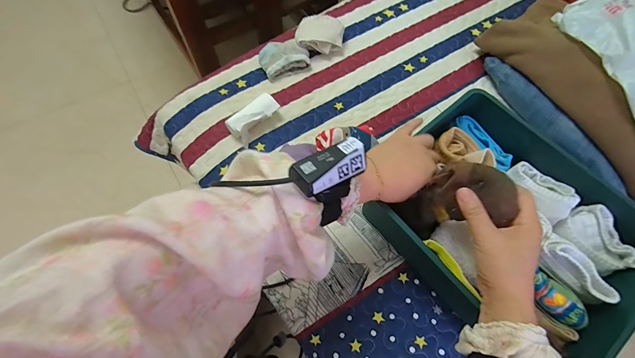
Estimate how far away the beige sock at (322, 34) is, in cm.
60.5
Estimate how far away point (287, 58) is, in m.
0.58
